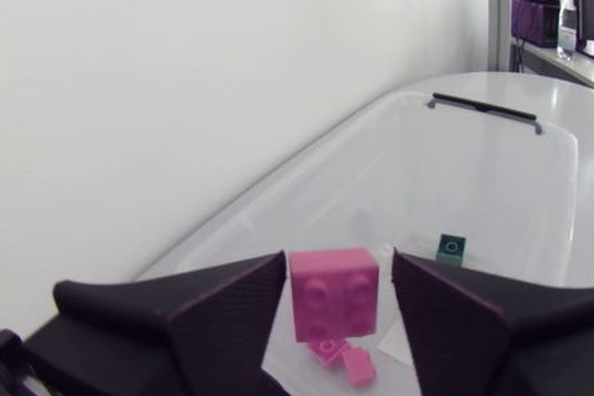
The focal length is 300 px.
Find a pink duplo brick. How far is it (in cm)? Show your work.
Location: (333, 274)
Edge pixels: (293, 297), (376, 290)
Apparent size = √((376 − 293)² + (297 − 290)²) = 83 px
Actual size ≈ 2.8 cm
Depth = focal length × actual size / apparent size = 300 × 2.8 / 83 = 10.1 cm
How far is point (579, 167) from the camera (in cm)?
41.7
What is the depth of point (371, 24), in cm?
64.8
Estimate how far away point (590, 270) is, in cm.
26.9
